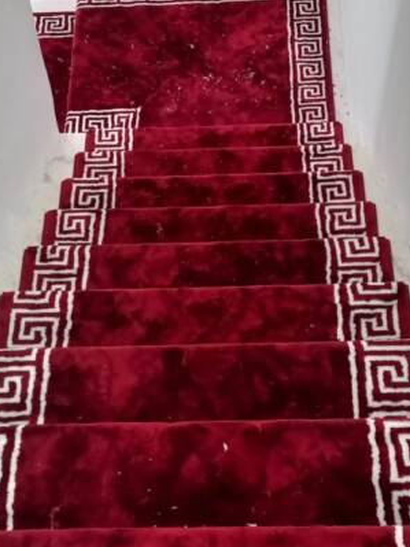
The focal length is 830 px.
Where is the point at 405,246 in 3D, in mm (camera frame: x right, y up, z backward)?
(573, 74, -2410)

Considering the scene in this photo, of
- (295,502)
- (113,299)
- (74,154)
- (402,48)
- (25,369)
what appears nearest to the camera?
(295,502)

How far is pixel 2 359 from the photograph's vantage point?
1.67 meters

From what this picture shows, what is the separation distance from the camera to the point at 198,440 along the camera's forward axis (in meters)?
1.38

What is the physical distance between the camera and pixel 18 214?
2599mm

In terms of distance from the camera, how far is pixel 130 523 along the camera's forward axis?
4.35ft

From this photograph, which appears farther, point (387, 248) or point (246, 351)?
point (387, 248)

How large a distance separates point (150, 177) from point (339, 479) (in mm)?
1768

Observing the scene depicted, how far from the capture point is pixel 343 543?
115cm

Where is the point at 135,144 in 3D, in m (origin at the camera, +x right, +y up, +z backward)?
(-0.30, 0.54, -3.60)

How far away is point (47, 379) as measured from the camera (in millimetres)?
1632

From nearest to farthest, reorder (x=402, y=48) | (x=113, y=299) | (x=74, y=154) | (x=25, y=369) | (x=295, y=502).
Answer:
(x=295, y=502) < (x=25, y=369) < (x=113, y=299) < (x=402, y=48) < (x=74, y=154)

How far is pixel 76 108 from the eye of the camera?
409 cm

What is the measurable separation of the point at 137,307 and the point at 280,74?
2533mm

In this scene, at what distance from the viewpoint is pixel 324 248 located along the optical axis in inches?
88.0

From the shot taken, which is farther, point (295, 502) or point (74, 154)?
point (74, 154)

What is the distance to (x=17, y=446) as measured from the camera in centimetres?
141

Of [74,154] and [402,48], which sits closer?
[402,48]

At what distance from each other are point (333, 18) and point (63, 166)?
1.91 metres

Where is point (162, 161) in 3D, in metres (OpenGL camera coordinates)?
(-0.16, 0.42, -3.20)

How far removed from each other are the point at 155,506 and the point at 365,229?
4.43 feet

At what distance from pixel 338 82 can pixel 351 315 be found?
2438 mm

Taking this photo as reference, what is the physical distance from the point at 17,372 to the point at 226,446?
1.63 feet
